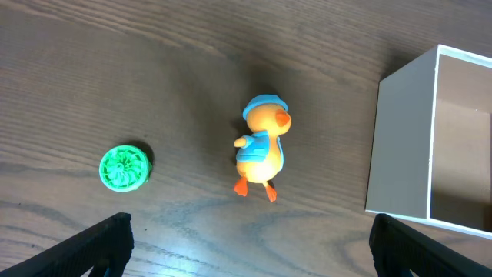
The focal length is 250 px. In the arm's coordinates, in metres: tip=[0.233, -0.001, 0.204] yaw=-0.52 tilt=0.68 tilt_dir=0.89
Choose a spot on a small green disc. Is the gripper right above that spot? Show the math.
Small green disc: at (125, 166)
Going straight down, the gripper lands at: (222, 204)
Offset right in the picture ≈ -0.109 m
Offset up in the picture ≈ 0.040 m
Picture right, in the arm's axes = (cos(yaw), sin(yaw)) = (cos(-0.52), sin(-0.52)) = (0.868, -0.497)
Picture up, in the arm's axes = (-sin(yaw), cos(yaw)) = (0.497, 0.868)
Move = offset right * picture right + offset up * picture up = -0.109 * (0.868, -0.497) + 0.040 * (0.497, 0.868) = (-0.075, 0.089) m
New position = tip + move = (0.233, -0.001) + (-0.075, 0.089) = (0.158, 0.088) m
Distance to move = sqrt((-0.075)^2 + 0.089^2) = 0.116 m
Lined up (within 0.02 m)? 0.116 >= 0.02, so no
